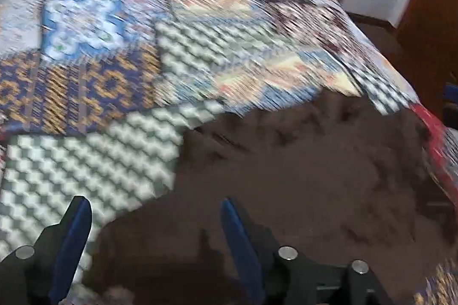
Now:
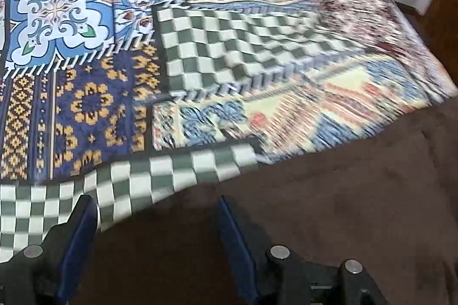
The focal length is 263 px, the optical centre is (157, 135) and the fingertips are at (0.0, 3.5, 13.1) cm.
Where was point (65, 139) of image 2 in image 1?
[92, 107]
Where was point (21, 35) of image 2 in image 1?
[55, 38]
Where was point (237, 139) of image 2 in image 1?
[210, 98]
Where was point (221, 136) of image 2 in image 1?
[200, 97]
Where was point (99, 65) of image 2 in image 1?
[116, 60]
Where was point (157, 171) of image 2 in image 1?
[159, 117]
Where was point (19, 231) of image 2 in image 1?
[57, 170]
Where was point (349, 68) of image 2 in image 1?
[287, 57]
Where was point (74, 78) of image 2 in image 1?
[98, 69]
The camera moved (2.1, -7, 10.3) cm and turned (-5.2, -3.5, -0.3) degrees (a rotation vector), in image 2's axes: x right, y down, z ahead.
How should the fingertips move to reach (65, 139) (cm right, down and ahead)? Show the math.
In image 1: (92, 107)
Lens distortion: small
Without the rotation = (92, 107) rotated by (5.2, 3.5, 0.3) degrees = (108, 83)
Shift in y = 83 - 139 = -56 px
Pixels from centre = 83 - 135 = -52 px
Depth = (focal length * move down - pixels from centre * move ahead) / shift = (263 * (-7) - (-52) * 10.3) / (-56) = (-1841 - (-535.6)) / (-56) = -1305.4 / (-56) = 23.3 cm
Right of the camera ≈ -8.5 cm
Down from the camera ≈ 0.4 cm
From the fingertips = (right, down, depth) - fingertips = (-8.5, 0.4, 23.3) - (0.0, 3.5, 13.1) = (-8.5, -3.1, 10.2) cm
Would closing now pinch that exact spot? no
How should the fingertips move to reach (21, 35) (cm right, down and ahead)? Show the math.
In image 1: (55, 38)
Lens distortion: too large to triangulate
Depth by eye ≈ 26.1 cm
Right of the camera ≈ -15.8 cm
Down from the camera ≈ -11.6 cm
From the fingertips = (right, down, depth) - fingertips = (-15.8, -11.6, 26.1) - (0.0, 3.5, 13.1) = (-15.8, -15.1, 13.0) cm
Would closing now pinch that exact spot? no
